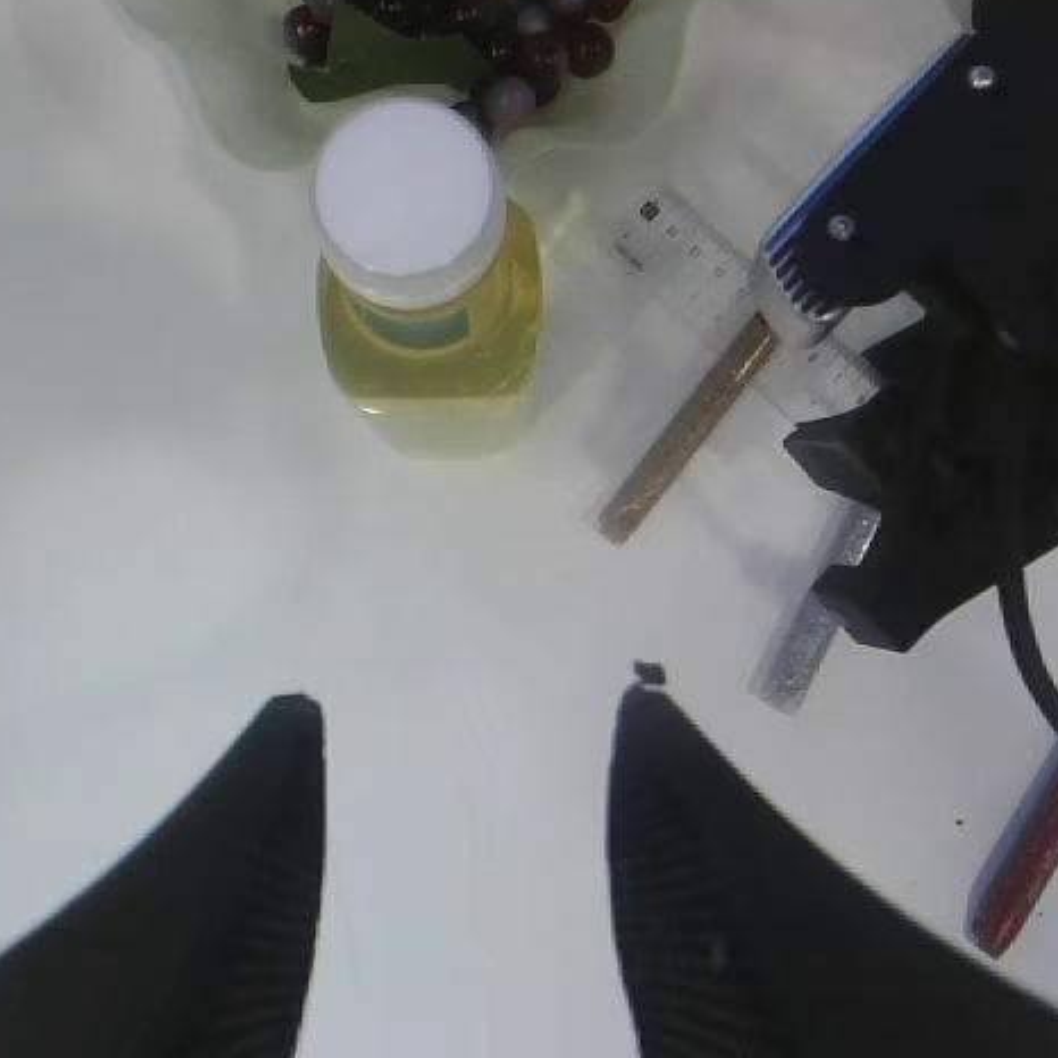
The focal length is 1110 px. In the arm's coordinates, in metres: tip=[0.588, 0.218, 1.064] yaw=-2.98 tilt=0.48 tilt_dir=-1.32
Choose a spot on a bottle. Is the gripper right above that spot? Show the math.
Bottle: at (432, 298)
Where the gripper would land: (494, 652)
Error right in the image ≈ -0.011 m
Error up in the image ≈ 0.083 m
Image right, in the arm's axes = (cos(yaw), sin(yaw)) = (cos(-2.98), sin(-2.98)) = (-0.987, -0.161)
Image up, in the arm's axes = (-sin(yaw), cos(yaw)) = (0.161, -0.987)
Move = error right · image right + error up · image up = -0.011 · (-0.987, -0.161) + 0.083 · (0.161, -0.987) = (0.024, -0.080) m
Target = tip + move = (0.588, 0.218) + (0.024, -0.080) = (0.612, 0.138) m
Distance to move = √(0.024² + (-0.080)²) = 0.084 m
Lined up (within 0.02 m)? 0.084 ≥ 0.02, so no
